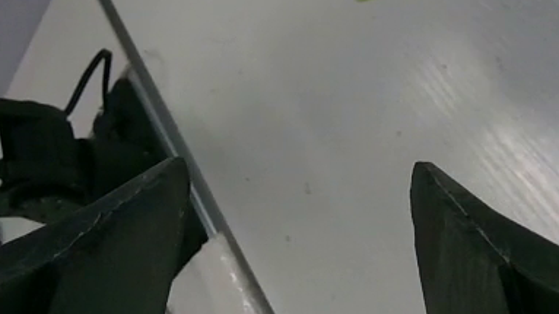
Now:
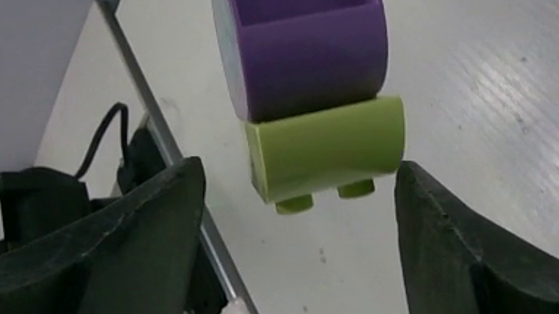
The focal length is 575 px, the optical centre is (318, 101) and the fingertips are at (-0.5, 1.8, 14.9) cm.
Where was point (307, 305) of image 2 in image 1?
[290, 235]
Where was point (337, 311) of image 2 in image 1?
[322, 239]
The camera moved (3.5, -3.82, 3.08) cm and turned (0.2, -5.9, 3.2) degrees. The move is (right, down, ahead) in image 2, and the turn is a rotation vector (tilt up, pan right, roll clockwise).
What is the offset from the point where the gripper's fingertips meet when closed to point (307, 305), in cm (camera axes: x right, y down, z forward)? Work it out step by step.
Match in image 1: (290, 235)
Lens distortion: small
With the camera's turn undone = (290, 235) rotated by (-0.2, 5.9, -3.2) degrees = (357, 237)
Shift in y = 237 - 305 = -68 px
Pixels from centre = 237 - 101 = 136 px
Depth = (focal length * move down - pixels from centre * move ahead) / shift = (575 * (-3.82) - 136 * 3.08) / (-68) = (-2196.5 - 418.88) / (-68) = -2615.38 / (-68) = 38.5 cm
Right of the camera = (x - centre x) * depth / focal length = (307 - 318) * 38.5 / 575 = -0.7 cm
Down from the camera = (y - centre y) * depth / focal length = (305 - 101) * 38.5 / 575 = 13.7 cm
Offset = (right, down, depth) - fingertips = (-0.7, 13.7, 38.5) - (-0.5, 1.8, 14.9) = (-0.2, 11.9, 23.6) cm
Between the fingers? no
